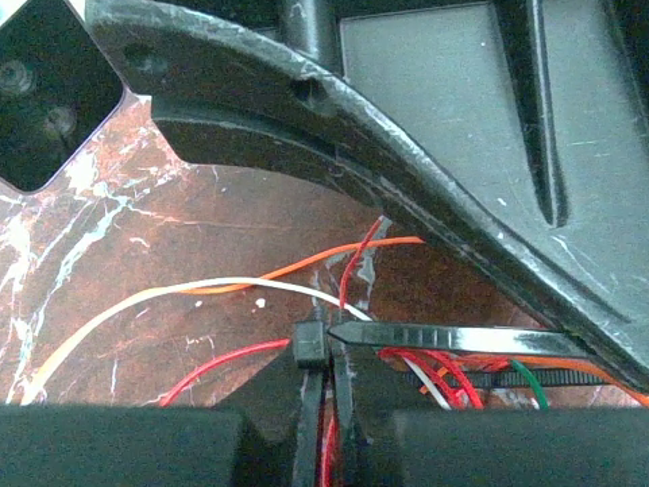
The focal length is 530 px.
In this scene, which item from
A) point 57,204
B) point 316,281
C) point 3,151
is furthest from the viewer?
point 57,204

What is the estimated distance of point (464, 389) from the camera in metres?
0.142

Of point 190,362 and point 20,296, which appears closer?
point 190,362

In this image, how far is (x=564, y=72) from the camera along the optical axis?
0.096 m

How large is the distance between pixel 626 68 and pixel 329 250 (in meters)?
0.108

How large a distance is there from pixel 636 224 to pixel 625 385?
2.8 centimetres

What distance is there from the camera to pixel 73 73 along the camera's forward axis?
0.435 ft

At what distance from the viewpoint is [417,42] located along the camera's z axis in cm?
9.9

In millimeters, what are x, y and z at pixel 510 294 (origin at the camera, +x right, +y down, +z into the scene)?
(35, 10, 98)

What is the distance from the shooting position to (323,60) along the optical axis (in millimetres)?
91

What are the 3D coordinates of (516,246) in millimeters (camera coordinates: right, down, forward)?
(32, 0, 87)

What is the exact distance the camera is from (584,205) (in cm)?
8.9

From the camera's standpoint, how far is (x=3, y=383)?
0.201 meters

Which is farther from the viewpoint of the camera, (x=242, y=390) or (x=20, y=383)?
(x=20, y=383)

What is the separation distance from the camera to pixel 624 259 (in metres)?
0.086

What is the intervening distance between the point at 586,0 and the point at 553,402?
0.321 feet

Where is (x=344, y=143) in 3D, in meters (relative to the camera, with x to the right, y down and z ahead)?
(0.004, -0.018, 0.098)

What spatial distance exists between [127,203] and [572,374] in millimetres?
181

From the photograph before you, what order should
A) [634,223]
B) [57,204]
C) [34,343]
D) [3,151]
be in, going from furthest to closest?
[57,204] → [34,343] → [3,151] → [634,223]

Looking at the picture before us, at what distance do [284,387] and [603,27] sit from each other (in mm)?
88

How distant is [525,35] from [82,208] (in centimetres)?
20.1

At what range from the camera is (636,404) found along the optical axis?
0.133 meters
